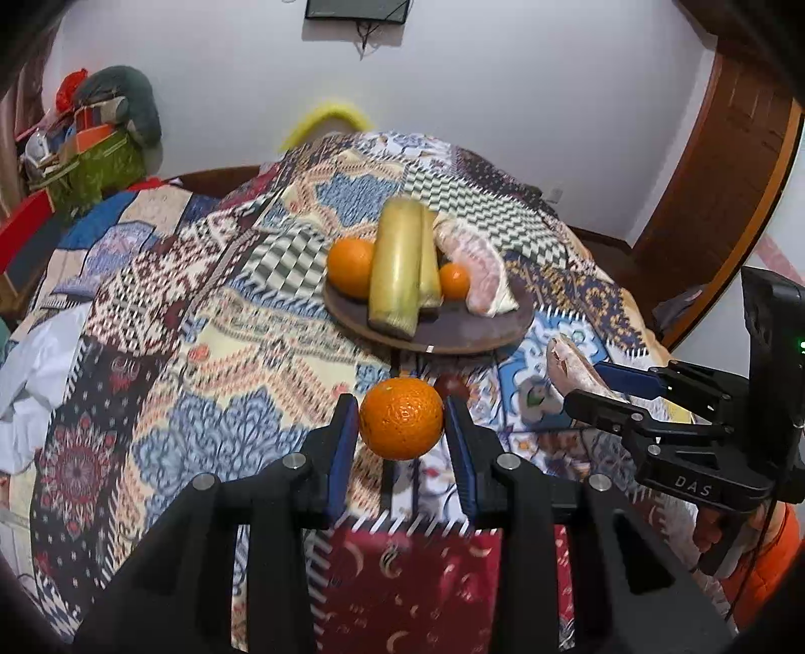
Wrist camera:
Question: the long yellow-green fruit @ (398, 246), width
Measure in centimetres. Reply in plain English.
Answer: I'd say 3 centimetres.

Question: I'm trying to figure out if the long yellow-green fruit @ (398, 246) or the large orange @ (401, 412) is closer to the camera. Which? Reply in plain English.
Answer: The closer one is the large orange.

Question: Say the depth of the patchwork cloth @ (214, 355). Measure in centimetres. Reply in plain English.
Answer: Depth: 19 centimetres.

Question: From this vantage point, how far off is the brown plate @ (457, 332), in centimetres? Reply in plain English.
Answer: That's 25 centimetres.

